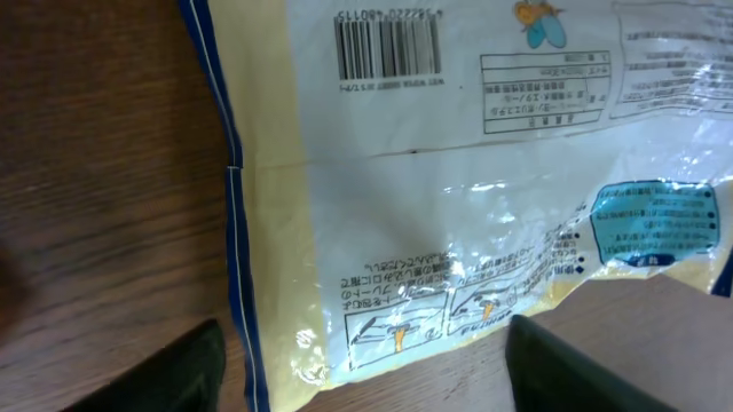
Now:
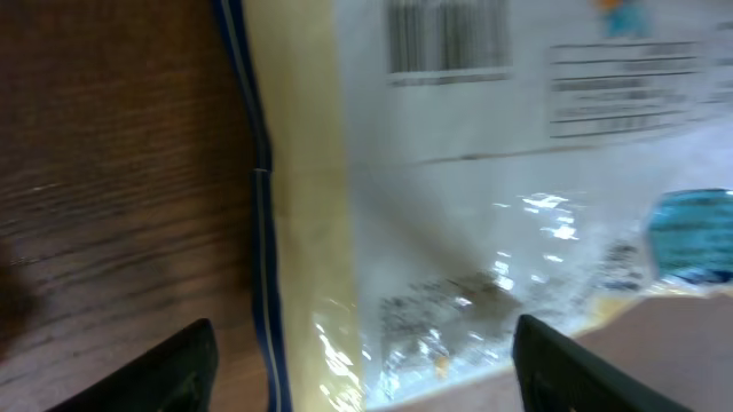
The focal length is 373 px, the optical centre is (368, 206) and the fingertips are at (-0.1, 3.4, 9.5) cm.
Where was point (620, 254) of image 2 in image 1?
[566, 241]
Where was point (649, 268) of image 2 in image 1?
[594, 253]
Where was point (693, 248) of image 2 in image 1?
[634, 234]
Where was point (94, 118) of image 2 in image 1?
[82, 124]
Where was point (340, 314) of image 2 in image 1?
[305, 294]
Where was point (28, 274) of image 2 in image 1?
[21, 266]
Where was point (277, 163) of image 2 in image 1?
[246, 160]
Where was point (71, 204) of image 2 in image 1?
[62, 201]
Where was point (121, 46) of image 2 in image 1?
[106, 60]
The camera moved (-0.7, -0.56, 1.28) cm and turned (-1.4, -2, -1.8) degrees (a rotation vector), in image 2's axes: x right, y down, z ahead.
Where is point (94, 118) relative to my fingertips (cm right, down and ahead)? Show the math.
Same point in image 1: (82, 124)
Lens distortion: small
With the camera's turn undone = (82, 124) rotated by (1.4, 2, 1.8) degrees = (103, 108)
Parallax in y = 108 - 118 = -10 px
Pixels from centre = 108 - 206 = -98 px
Depth = (focal length * move down - pixels from centre * move ahead) / parallax = (373 * (-0.56) - (-98) * 1.28) / (-10) = (-208.88 - (-125.44)) / (-10) = -83.44 / (-10) = 8.3 cm
Right of the camera = (x - centre x) * depth / focal length = (94 - 368) * 8.3 / 373 = -6.1 cm
Down from the camera = (y - centre y) * depth / focal length = (118 - 206) * 8.3 / 373 = -2.0 cm
From the fingertips = (right, down, depth) - fingertips = (-6.1, -2.0, 8.3) - (-0.1, 3.4, 9.5) = (-6.0, -5.4, -1.2) cm
Between the fingers? no
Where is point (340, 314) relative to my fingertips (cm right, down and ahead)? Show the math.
Same point in image 1: (305, 294)
Lens distortion: small
With the camera's turn undone = (305, 294) rotated by (1.4, 2, 1.8) degrees = (316, 282)
Parallax in y = 282 - 314 = -32 px
Pixels from centre = 282 - 206 = 76 px
Depth = (focal length * move down - pixels from centre * move ahead) / parallax = (373 * (-0.56) - 76 * 1.28) / (-32) = (-208.88 - 97.28) / (-32) = -306.16 / (-32) = 9.6 cm
Right of the camera = (x - centre x) * depth / focal length = (340 - 368) * 9.6 / 373 = -0.7 cm
Down from the camera = (y - centre y) * depth / focal length = (314 - 206) * 9.6 / 373 = 2.8 cm
From the fingertips = (right, down, depth) - fingertips = (-0.7, 2.8, 9.6) - (-0.1, 3.4, 9.5) = (-0.6, -0.6, 0.1) cm
Between the fingers? yes
